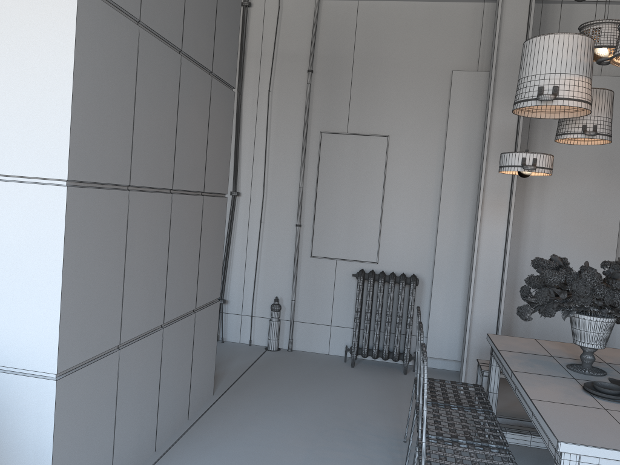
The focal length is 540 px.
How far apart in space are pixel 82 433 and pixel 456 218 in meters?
3.90

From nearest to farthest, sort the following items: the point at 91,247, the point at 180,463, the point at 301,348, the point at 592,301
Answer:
the point at 91,247
the point at 592,301
the point at 180,463
the point at 301,348

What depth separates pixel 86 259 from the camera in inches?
94.5

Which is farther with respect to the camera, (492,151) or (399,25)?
(399,25)

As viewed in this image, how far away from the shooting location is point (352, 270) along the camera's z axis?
5.67 meters

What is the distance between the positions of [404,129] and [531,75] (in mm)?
2584

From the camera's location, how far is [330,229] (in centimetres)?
568

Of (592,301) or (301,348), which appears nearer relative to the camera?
(592,301)

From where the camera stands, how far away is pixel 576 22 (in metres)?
5.19

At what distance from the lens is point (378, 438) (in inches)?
148

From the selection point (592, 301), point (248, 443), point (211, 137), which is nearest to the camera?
point (592, 301)

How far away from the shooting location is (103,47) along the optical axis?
2.38 metres

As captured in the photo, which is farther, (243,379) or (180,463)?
(243,379)

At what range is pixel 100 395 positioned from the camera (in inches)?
103

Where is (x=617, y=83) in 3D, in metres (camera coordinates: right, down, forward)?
(2.86, -1.39, 4.99)

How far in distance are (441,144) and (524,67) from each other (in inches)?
96.3

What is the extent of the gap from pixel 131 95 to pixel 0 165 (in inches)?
27.6

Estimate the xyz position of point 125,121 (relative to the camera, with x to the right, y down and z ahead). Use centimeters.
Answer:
(-90, -54, 262)

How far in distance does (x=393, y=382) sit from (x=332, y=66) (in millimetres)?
3238

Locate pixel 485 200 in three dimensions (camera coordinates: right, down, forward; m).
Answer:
(1.57, -0.28, 4.81)

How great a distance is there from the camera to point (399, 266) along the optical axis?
5581mm

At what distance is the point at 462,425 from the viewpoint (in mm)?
2930

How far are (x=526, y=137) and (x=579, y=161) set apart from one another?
530 millimetres
